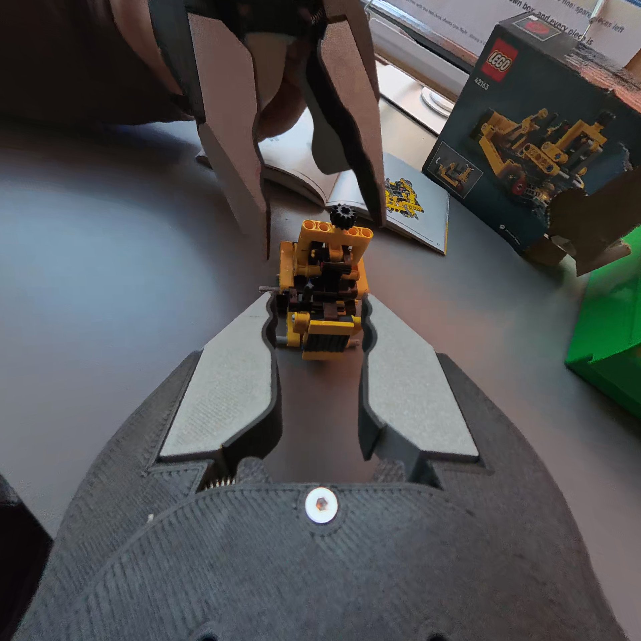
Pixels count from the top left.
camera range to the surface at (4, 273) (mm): 156
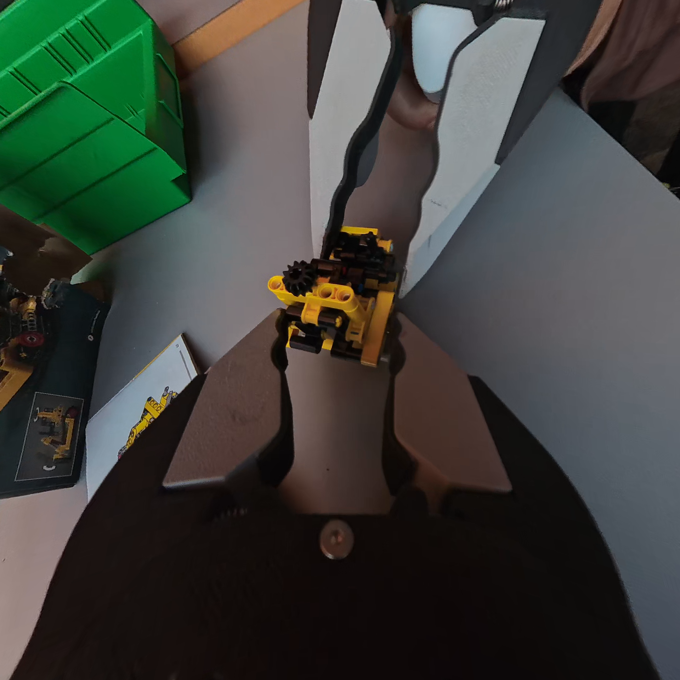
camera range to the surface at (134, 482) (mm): 62
